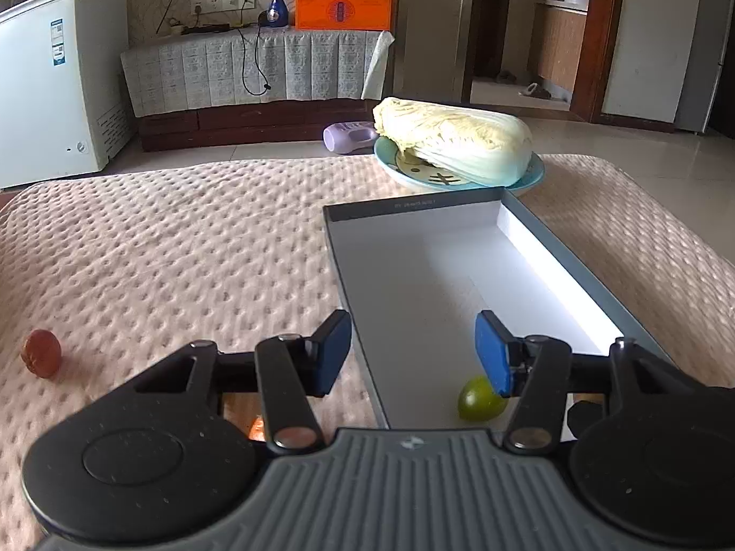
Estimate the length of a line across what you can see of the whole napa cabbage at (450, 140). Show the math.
True size ≈ 7.1 cm
Edges: (446, 168), (456, 107)
Size in the image = √((456 - 446)² + (168 - 107)²) = 62 px
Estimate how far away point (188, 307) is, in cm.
26.2
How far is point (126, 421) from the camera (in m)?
0.053
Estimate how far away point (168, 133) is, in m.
1.520
